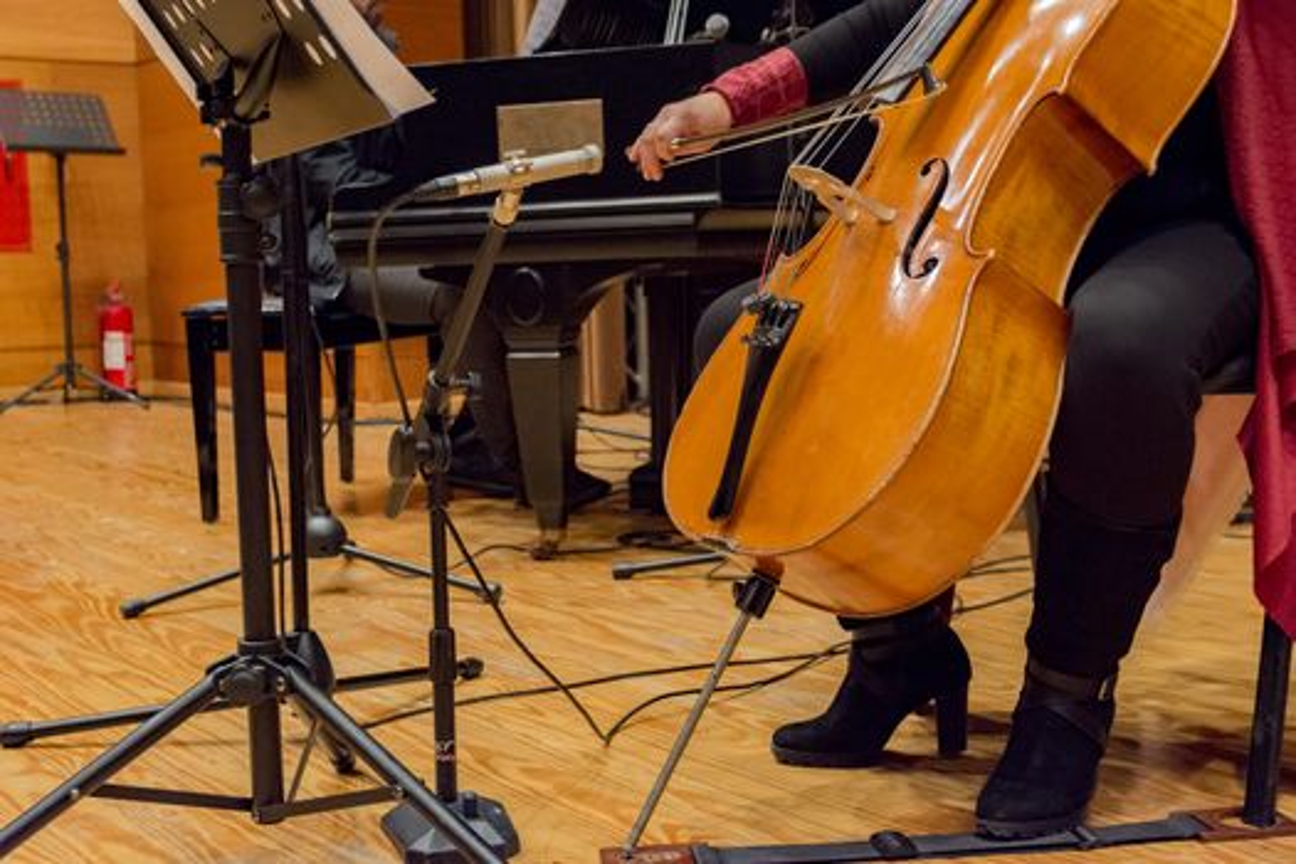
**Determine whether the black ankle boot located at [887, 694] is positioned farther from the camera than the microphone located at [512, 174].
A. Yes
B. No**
A

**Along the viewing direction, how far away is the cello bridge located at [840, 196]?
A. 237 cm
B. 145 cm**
A

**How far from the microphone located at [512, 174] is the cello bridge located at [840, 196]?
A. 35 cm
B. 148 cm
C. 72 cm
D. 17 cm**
A

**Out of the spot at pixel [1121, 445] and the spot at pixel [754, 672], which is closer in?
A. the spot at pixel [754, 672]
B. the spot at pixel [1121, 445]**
B

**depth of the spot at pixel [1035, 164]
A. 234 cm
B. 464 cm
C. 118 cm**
A

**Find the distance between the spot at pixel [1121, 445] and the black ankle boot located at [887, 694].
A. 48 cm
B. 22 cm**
A

